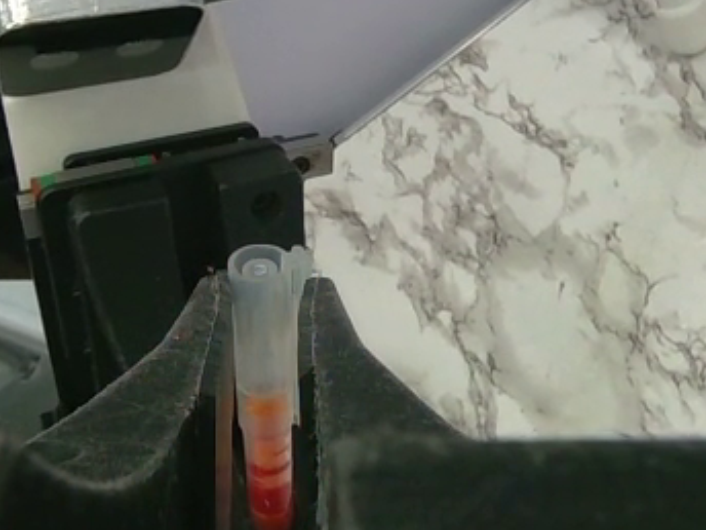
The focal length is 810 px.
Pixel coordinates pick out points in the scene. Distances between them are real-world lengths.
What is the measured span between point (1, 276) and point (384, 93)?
20.60 inches

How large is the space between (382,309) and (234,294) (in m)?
0.48

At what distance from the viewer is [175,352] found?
0.11m

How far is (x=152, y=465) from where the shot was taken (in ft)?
0.22

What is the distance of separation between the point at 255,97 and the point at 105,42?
1.938 feet

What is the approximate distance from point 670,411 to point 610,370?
4.2 cm

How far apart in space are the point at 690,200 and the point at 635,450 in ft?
1.74

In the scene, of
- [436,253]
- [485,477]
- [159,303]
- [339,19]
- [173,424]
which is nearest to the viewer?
[485,477]

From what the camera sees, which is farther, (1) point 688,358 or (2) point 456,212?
(2) point 456,212

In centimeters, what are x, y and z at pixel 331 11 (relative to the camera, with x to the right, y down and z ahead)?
(-1.9, -22.6, 70.2)

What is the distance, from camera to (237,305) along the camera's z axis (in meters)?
0.13

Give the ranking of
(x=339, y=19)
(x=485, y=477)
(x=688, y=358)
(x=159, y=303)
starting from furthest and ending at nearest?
(x=339, y=19) → (x=688, y=358) → (x=159, y=303) → (x=485, y=477)

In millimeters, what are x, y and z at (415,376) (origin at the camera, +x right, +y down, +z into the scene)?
(42, 76, 568)

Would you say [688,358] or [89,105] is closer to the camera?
[89,105]

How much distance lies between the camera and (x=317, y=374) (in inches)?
3.87

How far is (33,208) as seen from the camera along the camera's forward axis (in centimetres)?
18.0

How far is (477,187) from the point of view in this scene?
0.62 m

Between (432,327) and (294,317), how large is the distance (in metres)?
0.45

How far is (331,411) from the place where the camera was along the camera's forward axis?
0.09 meters

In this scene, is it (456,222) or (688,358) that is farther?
(456,222)

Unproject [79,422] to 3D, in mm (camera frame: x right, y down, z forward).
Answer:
(-29, 16, 84)

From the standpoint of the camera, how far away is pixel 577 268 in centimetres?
54.2

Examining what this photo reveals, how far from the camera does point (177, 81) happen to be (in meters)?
0.19
